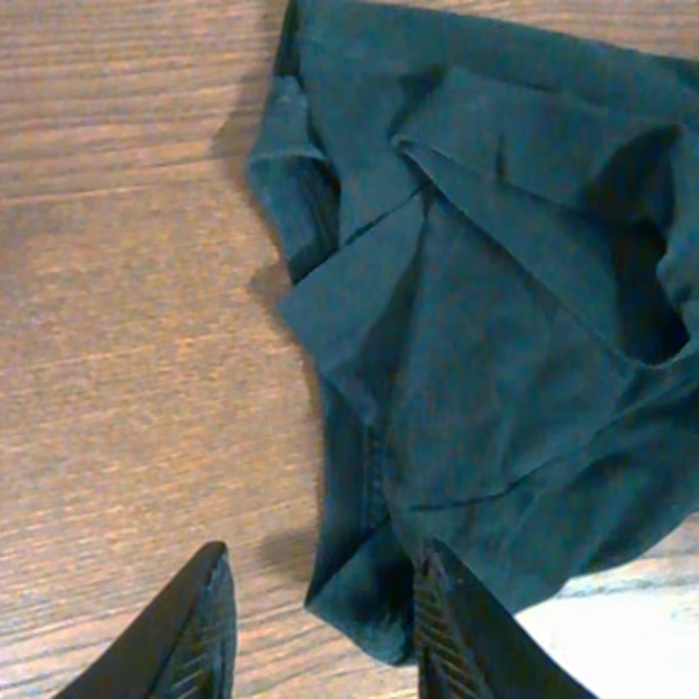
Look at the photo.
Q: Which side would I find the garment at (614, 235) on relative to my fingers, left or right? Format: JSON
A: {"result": "right"}
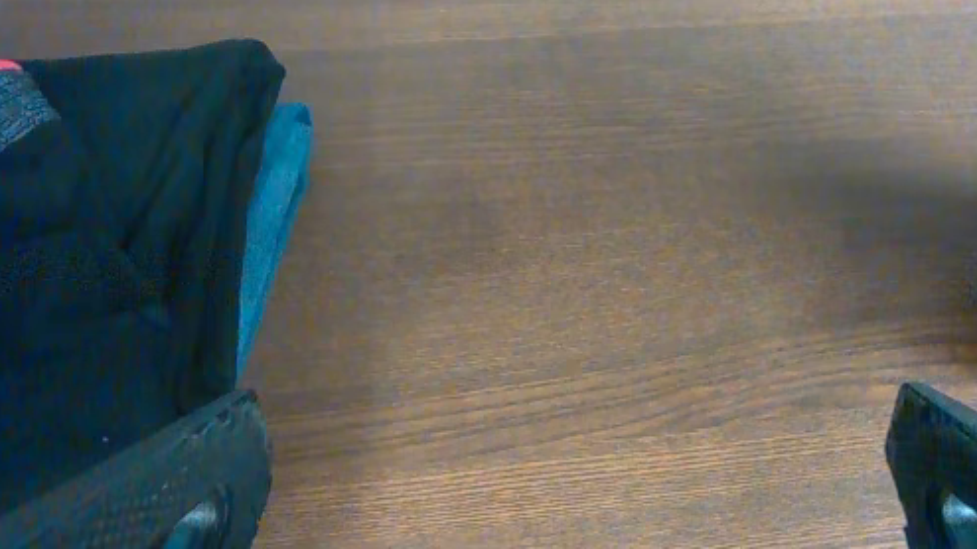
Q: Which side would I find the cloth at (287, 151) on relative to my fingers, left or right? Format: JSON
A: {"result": "left"}
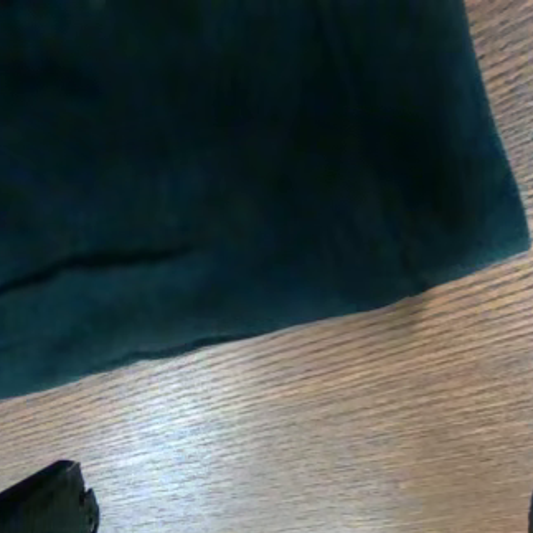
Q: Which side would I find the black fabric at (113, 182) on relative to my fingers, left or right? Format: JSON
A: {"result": "left"}
